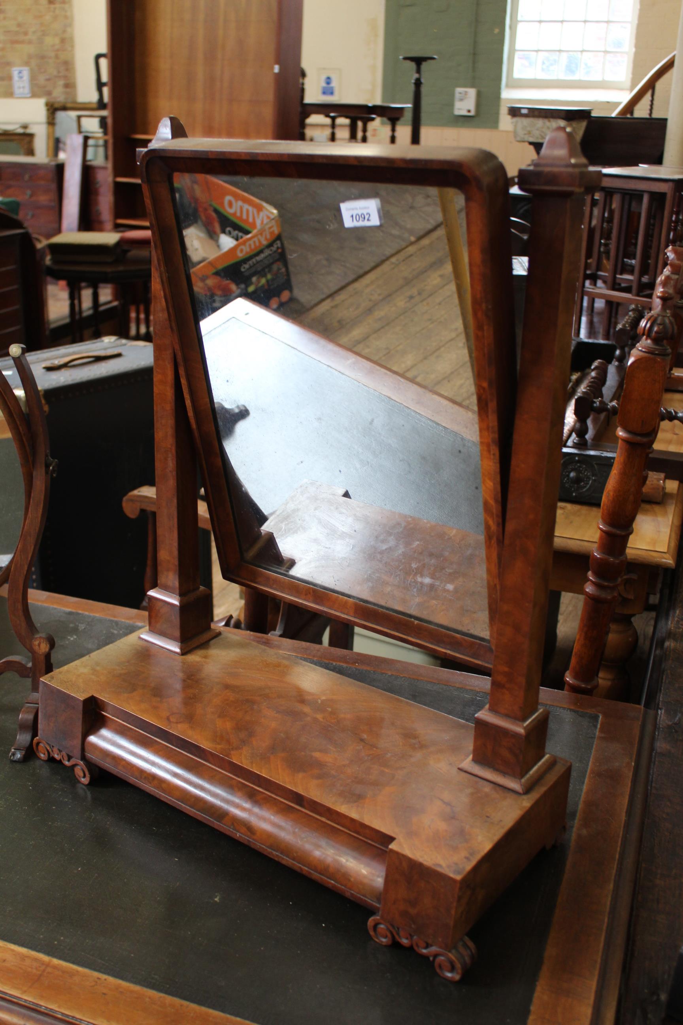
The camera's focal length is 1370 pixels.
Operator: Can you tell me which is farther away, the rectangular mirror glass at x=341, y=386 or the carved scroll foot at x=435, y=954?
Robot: the rectangular mirror glass
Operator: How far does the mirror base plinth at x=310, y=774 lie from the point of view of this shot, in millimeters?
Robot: about 1132 millimeters
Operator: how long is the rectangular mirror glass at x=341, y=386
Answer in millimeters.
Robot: about 439 millimeters
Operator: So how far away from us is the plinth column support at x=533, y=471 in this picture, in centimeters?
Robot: about 104.1 centimeters
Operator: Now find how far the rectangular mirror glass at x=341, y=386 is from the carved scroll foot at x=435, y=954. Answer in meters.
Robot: about 0.481 meters
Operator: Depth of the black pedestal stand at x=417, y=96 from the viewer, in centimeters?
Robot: about 492.6 centimeters
